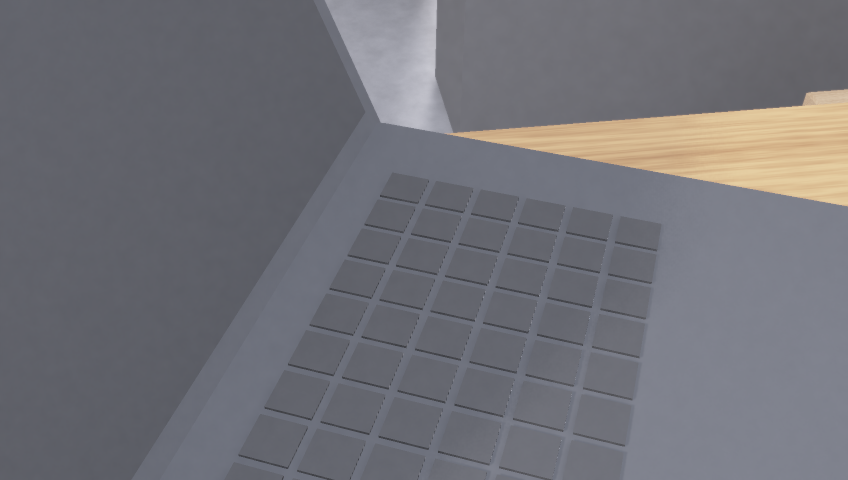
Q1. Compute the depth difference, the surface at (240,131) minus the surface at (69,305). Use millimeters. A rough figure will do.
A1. The surface at (240,131) is farther from the camera than the surface at (69,305) by 76 mm.

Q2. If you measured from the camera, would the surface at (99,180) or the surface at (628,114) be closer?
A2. Of the surface at (99,180) and the surface at (628,114), the camera is closer to the surface at (99,180).

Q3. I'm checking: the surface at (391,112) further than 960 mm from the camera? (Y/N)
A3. Y

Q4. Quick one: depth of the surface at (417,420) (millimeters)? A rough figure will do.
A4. The distance between the lens and the surface at (417,420) is 292 mm.

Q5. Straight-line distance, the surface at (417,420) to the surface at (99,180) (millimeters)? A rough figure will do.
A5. The distance from the surface at (417,420) to the surface at (99,180) is 119 mm.

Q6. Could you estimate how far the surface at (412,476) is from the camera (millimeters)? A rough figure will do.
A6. The distance between the camera and the surface at (412,476) comes out to 276 mm.

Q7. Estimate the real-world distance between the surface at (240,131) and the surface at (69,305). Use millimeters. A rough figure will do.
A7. The surface at (240,131) and the surface at (69,305) are 99 mm apart.

